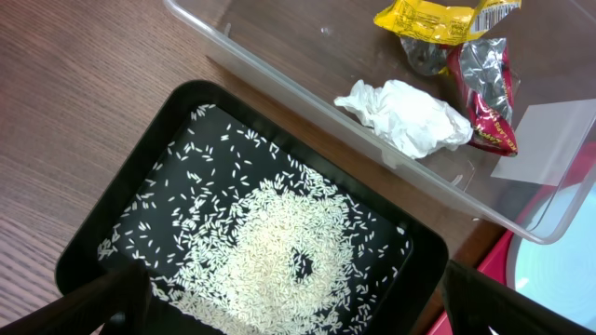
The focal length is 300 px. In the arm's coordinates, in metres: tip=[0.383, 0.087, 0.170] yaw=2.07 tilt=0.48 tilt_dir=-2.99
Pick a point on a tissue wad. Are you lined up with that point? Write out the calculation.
Tissue wad: at (405, 117)
Where the gripper would land: (262, 205)
Error right in the picture ≈ 0.119 m
Error up in the picture ≈ 0.078 m
Picture right, in the arm's axes = (cos(yaw), sin(yaw)) = (cos(2.07), sin(2.07)) = (-0.479, 0.878)
Picture up, in the arm's axes = (-sin(yaw), cos(yaw)) = (-0.878, -0.479)
Move = error right · picture right + error up · picture up = 0.119 · (-0.479, 0.878) + 0.078 · (-0.878, -0.479) = (-0.125, 0.067) m
Goal = tip + move = (0.383, 0.087) + (-0.125, 0.067) = (0.258, 0.154) m
Length of the move = √((-0.125)² + 0.067²) = 0.142 m
Lined up (within 0.02 m)? 0.142 ≥ 0.02, so no
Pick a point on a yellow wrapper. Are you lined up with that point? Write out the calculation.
Yellow wrapper: at (438, 19)
Where the gripper would land: (262, 205)
Error right in the picture ≈ 0.143 m
Error up in the picture ≈ 0.159 m
Picture right, in the arm's axes = (cos(yaw), sin(yaw)) = (cos(2.07), sin(2.07)) = (-0.479, 0.878)
Picture up, in the arm's axes = (-sin(yaw), cos(yaw)) = (-0.878, -0.479)
Move = error right · picture right + error up · picture up = 0.143 · (-0.479, 0.878) + 0.159 · (-0.878, -0.479) = (-0.208, 0.049) m
Goal = tip + move = (0.383, 0.087) + (-0.208, 0.049) = (0.175, 0.136) m
Length of the move = √((-0.208)² + 0.049²) = 0.214 m
Lined up (within 0.02 m)? 0.214 ≥ 0.02, so no
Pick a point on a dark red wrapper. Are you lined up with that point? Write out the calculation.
Dark red wrapper: at (489, 93)
Where the gripper would land: (262, 205)
Error right in the picture ≈ 0.182 m
Error up in the picture ≈ 0.097 m
Picture right, in the arm's axes = (cos(yaw), sin(yaw)) = (cos(2.07), sin(2.07)) = (-0.479, 0.878)
Picture up, in the arm's axes = (-sin(yaw), cos(yaw)) = (-0.878, -0.479)
Move = error right · picture right + error up · picture up = 0.182 · (-0.479, 0.878) + 0.097 · (-0.878, -0.479) = (-0.172, 0.113) m
Goal = tip + move = (0.383, 0.087) + (-0.172, 0.113) = (0.211, 0.200) m
Length of the move = √((-0.172)² + 0.113²) = 0.206 m
Lined up (within 0.02 m)? 0.206 ≥ 0.02, so no
